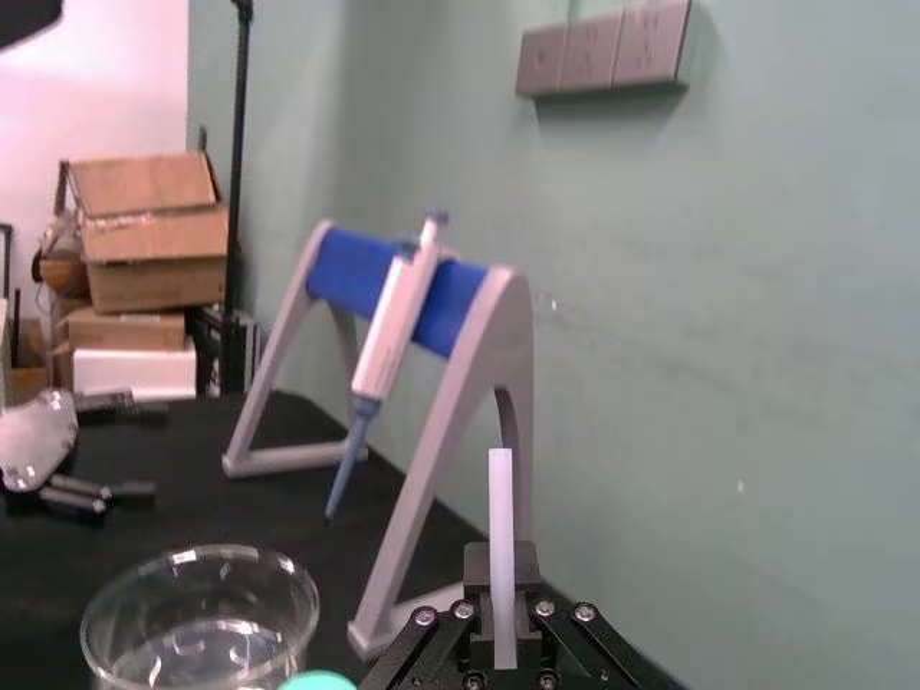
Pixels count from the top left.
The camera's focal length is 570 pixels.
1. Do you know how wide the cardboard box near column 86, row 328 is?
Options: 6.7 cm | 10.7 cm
10.7 cm
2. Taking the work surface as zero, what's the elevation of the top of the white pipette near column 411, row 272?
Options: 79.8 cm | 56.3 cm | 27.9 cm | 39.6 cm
27.9 cm
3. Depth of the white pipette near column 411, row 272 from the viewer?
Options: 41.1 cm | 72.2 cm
41.1 cm
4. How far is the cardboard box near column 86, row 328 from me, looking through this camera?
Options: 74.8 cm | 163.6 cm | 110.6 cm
163.6 cm
